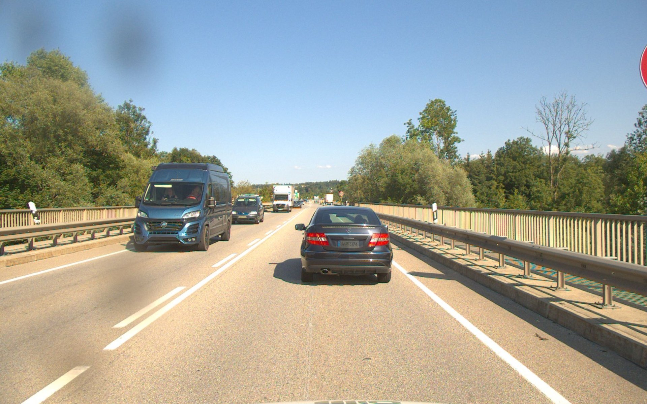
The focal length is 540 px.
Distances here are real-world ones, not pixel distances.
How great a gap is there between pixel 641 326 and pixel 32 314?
7433mm

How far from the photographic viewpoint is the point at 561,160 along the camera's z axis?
7898 cm

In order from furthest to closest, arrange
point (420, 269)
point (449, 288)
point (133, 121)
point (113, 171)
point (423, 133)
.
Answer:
point (423, 133)
point (133, 121)
point (113, 171)
point (420, 269)
point (449, 288)

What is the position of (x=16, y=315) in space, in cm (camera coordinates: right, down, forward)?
(-409, 146, 712)

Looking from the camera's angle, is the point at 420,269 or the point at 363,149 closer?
the point at 420,269

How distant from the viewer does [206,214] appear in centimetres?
1638

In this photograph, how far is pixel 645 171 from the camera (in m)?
28.9

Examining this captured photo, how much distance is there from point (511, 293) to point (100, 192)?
137 ft

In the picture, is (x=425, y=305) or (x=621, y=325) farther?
(x=425, y=305)

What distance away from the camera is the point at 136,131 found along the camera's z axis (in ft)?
223

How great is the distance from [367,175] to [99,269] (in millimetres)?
57119

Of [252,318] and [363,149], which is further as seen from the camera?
[363,149]

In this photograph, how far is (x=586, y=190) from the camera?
2749 inches

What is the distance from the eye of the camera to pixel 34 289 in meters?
9.27

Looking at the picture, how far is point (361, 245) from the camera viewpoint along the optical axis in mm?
9168

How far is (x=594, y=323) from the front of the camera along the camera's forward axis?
6111 millimetres

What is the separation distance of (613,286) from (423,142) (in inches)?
2853

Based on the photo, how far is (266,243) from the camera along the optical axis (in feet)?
61.9

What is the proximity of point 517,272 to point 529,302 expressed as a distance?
2005mm

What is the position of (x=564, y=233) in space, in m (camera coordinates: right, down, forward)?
(4.62, 0.66, 10.64)

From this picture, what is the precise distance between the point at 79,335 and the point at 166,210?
392 inches

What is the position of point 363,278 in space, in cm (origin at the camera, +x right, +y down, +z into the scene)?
(61, 135, 966)

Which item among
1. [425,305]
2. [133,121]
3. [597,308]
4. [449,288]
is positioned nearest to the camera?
[597,308]
